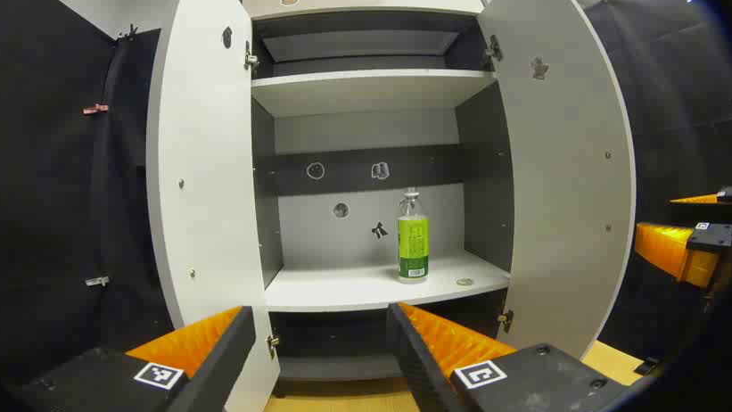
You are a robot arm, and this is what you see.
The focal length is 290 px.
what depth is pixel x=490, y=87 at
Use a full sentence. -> The camera is separated from pixel x=490, y=87 by 51 cm.
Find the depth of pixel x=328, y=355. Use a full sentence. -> The depth of pixel x=328, y=355 is 57 cm.
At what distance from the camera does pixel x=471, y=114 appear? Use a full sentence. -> The estimated depth of pixel x=471, y=114 from the camera is 63 cm.
